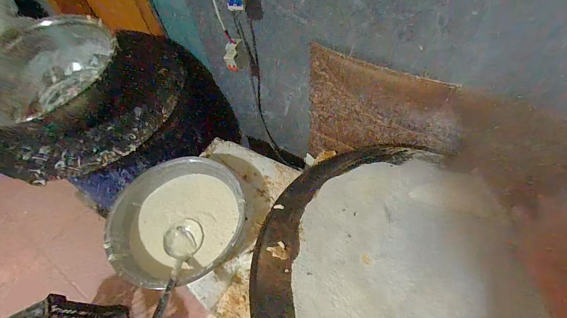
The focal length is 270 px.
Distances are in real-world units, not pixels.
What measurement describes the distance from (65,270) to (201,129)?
79.1cm

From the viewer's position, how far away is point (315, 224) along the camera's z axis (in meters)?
0.517

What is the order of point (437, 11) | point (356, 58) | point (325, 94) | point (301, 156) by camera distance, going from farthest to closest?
point (301, 156)
point (325, 94)
point (356, 58)
point (437, 11)

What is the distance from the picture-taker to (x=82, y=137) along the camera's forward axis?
2.457ft

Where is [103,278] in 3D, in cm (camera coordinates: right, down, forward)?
(-80.5, 53.6, 120.6)

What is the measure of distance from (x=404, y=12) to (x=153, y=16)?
743mm

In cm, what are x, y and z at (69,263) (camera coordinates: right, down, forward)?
(-88.2, 43.2, 111.1)

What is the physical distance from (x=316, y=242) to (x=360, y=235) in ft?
0.266

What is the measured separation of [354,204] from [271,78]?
20.98 inches

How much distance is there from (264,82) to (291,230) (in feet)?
1.893

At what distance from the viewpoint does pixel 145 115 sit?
865 millimetres

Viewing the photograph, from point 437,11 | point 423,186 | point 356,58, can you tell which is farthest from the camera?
point 356,58

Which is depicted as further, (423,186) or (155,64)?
(155,64)

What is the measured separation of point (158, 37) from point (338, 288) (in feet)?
2.926

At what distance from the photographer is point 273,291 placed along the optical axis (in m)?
0.467

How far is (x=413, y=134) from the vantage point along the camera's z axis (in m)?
0.691

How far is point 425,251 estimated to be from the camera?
0.467 meters

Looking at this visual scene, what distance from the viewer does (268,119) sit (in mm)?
1090

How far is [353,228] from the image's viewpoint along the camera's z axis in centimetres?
50.2

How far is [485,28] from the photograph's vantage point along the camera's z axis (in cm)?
44.9

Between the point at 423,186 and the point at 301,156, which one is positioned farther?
the point at 301,156

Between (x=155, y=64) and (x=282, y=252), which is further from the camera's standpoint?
(x=155, y=64)

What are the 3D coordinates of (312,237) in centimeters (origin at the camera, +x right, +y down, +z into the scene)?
(5.5, 14.7, 50.3)
